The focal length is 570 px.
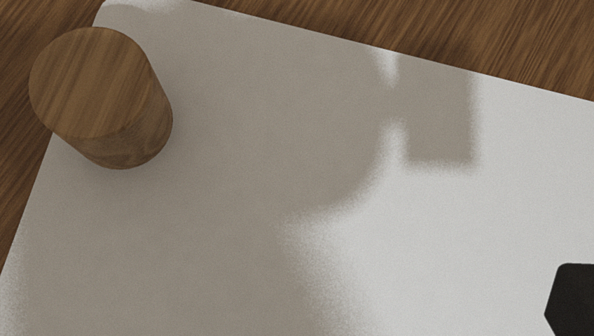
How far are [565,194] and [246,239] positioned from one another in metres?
0.13

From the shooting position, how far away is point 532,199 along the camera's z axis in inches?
9.12

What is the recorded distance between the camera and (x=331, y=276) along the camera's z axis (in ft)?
0.72

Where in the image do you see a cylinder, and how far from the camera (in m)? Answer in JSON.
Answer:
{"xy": [101, 97], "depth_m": 0.188}

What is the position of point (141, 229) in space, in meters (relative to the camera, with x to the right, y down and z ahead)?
(-0.060, 0.024, 0.222)

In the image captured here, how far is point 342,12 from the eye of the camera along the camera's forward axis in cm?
24.7

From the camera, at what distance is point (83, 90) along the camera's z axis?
188 mm

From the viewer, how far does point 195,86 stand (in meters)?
0.24

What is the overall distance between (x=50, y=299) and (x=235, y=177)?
8.3cm

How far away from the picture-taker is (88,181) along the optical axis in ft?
0.74

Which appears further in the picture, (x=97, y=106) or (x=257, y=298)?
(x=257, y=298)

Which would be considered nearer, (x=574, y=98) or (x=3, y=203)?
(x=3, y=203)

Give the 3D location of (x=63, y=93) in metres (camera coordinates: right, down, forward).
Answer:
(-0.077, -0.024, 0.187)

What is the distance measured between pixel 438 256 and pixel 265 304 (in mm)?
70

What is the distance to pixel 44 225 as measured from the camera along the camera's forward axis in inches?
8.67

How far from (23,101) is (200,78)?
0.07 m

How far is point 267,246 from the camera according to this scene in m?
0.22
